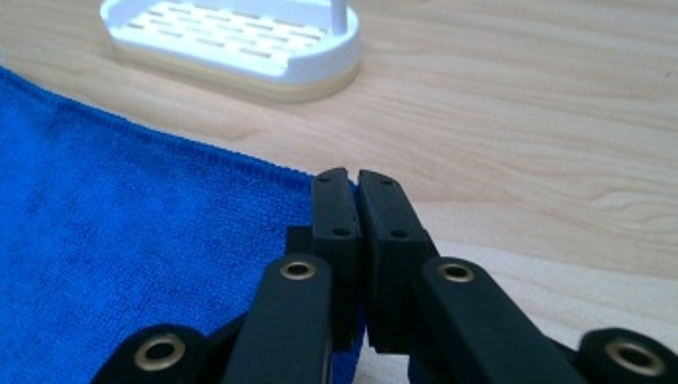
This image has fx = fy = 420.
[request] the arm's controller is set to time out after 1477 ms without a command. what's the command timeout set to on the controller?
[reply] it's set to 1477 ms.
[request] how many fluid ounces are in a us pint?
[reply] 16 us fluid ounces
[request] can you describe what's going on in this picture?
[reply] a black gripper with its jaws closed together is reaching in over a light wood-look surface. there's a blue fuzzy cloth on the left, with one corner by the gripper tips. a white slotted tray or rack sits further back near the top.
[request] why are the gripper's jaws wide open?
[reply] they aren't open, the two jaws are closed together or very nearly so.
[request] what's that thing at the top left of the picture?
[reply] it's a white plastic tray or rack with slots in its base.
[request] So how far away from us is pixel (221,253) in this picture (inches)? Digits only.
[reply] 5.8
